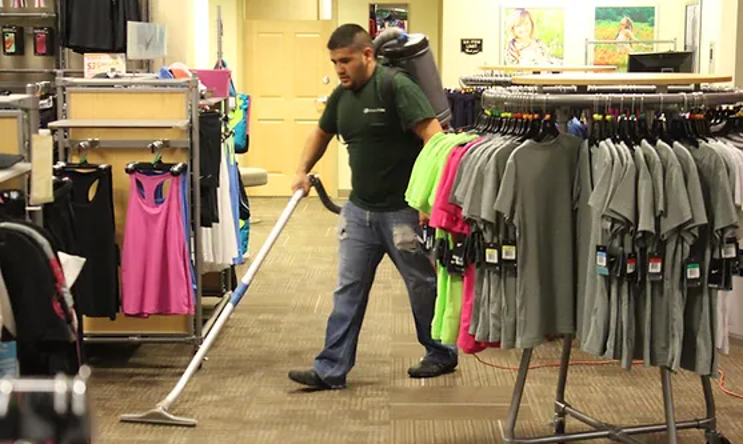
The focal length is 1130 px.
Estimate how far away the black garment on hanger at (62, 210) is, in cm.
425.8
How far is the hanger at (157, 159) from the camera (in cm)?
510.9
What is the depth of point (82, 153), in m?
5.062
